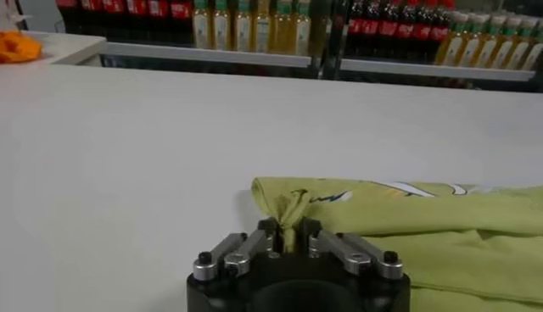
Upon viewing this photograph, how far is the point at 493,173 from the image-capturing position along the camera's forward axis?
356mm

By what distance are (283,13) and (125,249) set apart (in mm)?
995

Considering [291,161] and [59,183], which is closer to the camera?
[59,183]

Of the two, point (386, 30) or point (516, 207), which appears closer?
point (516, 207)

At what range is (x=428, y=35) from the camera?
1077 millimetres

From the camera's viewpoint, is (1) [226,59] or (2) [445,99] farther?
(1) [226,59]

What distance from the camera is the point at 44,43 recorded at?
648 millimetres

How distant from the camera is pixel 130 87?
459mm

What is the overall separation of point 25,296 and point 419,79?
5.235ft

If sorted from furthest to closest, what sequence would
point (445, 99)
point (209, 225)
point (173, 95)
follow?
1. point (445, 99)
2. point (173, 95)
3. point (209, 225)

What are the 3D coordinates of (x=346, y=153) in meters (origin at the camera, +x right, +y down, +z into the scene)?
(0.096, -0.009, 0.359)

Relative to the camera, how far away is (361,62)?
1.073m

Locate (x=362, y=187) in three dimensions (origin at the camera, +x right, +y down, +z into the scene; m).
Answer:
(0.088, 0.026, 0.269)

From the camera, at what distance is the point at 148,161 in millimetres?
302

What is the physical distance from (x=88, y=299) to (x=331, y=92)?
18.82 inches

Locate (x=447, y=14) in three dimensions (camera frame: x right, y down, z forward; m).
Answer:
(0.664, -0.549, 1.046)

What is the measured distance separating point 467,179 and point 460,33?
1.039 metres

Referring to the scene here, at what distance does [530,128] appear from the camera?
1.607 ft

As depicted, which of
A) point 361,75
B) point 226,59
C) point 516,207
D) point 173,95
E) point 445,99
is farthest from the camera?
point 361,75

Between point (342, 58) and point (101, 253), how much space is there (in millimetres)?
1055

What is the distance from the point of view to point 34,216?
0.736 feet

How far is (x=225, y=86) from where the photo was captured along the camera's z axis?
20.03 inches

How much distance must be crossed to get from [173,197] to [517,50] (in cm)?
148.7
